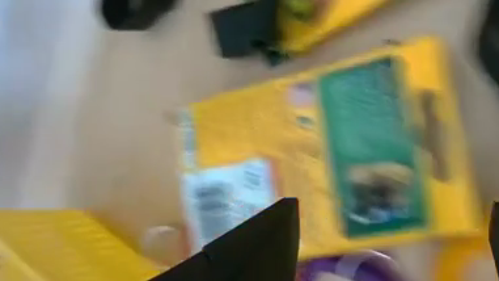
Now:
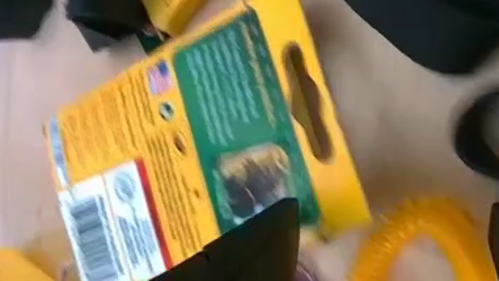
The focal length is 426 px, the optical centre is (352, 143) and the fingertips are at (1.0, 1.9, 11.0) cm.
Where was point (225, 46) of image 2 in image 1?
[368, 81]
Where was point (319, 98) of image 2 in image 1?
[446, 135]
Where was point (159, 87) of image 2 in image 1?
[300, 102]
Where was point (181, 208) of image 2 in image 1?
[307, 202]
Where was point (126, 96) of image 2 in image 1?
[266, 104]
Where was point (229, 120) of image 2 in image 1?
[363, 138]
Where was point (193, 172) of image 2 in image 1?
[323, 175]
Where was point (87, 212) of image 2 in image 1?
[211, 193]
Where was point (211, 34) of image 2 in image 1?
[355, 69]
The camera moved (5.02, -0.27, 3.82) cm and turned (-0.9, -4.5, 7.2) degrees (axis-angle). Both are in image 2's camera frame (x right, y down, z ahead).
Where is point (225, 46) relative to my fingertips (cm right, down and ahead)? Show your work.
In image 1: (368, 81)
Lens distortion: small
With the camera's turn undone = (368, 81) rotated by (0.9, 4.5, -7.2) degrees = (393, 70)
Parallax in x = 393 − 225 = 168 px
Pixels from centre = 393 − 352 = 41 px
Depth = (focal length × move right − pixels from centre × move ahead) / parallax = (426 × 5.02 − 41 × 3.82) / 168 = (2138.52 − 156.62) / 168 = 1981.9 / 168 = 11.8 cm
Right of the camera = (x − centre x) × depth / focal length = (225 − 352) × 11.8 / 426 = -3.5 cm
Down from the camera = (y − centre y) × depth / focal length = (46 − 143) × 11.8 / 426 = -2.7 cm
From the fingertips = (right, down, depth) − fingertips = (-3.5, -2.7, 11.8) − (1.0, 1.9, 11.0) = (-4.5, -4.6, 0.8) cm
If I closed now, would that point be between the fingertips? no
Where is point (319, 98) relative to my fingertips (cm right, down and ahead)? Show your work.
In image 1: (446, 135)
Lens distortion: small
With the camera's turn undone = (446, 135) rotated by (0.9, 4.5, -7.2) degrees = (480, 114)
Parallax in x = 480 − 319 = 161 px
Pixels from centre = 480 − 352 = 128 px
Depth = (focal length × move right − pixels from centre × move ahead) / parallax = (426 × 5.02 − 128 × 3.82) / 161 = (2138.52 − 488.96) / 161 = 1649.56 / 161 = 10.2 cm
Right of the camera = (x − centre x) × depth / focal length = (319 − 352) × 10.2 / 426 = -0.8 cm
Down from the camera = (y − centre y) × depth / focal length = (98 − 143) × 10.2 / 426 = -1.1 cm
From the fingertips = (right, down, depth) − fingertips = (-0.8, -1.1, 10.2) − (1.0, 1.9, 11.0) = (-1.8, -3.0, -0.8) cm
If I closed now, would that point be between the fingertips? no
